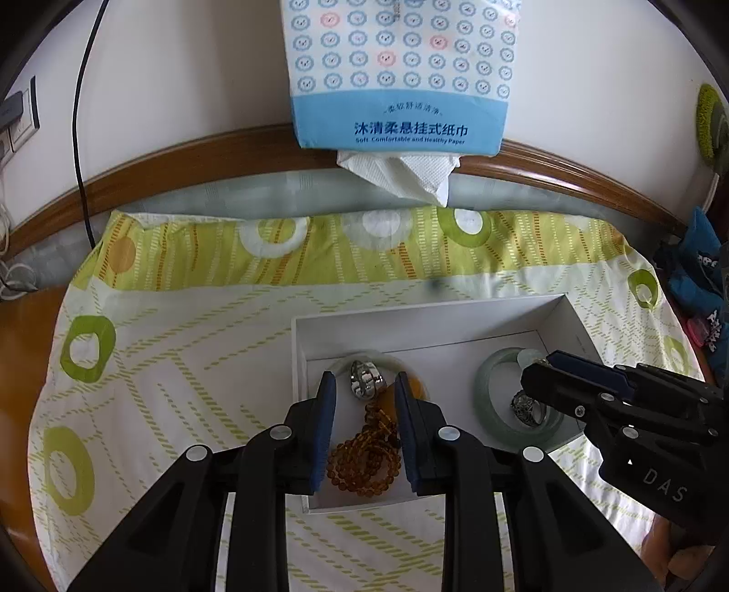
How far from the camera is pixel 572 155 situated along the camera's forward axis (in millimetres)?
239

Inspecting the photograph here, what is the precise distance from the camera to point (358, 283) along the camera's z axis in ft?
0.72

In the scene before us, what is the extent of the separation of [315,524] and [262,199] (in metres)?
0.26

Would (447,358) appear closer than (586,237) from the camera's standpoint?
Yes

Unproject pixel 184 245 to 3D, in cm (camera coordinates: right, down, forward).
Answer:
(-17.2, -6.1, 22.1)

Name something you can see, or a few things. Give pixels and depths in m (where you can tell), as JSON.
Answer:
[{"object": "white box", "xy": [570, 319], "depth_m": 0.158}, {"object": "silver ring", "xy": [365, 384]}]

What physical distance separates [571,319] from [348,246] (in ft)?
0.62

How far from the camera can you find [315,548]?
10.1cm

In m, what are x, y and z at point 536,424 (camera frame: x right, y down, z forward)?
(0.108, 0.073, 0.144)

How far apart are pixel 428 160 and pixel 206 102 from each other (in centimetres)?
20.7

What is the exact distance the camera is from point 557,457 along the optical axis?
0.436 feet

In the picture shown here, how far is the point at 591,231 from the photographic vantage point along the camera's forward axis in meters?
0.27

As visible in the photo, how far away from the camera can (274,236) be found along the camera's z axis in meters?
0.24

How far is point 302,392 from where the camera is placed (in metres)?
0.14

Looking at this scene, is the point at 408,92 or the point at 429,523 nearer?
the point at 429,523

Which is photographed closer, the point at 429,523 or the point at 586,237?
the point at 429,523

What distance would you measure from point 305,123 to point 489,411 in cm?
21.0

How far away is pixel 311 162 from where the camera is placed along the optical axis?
208mm
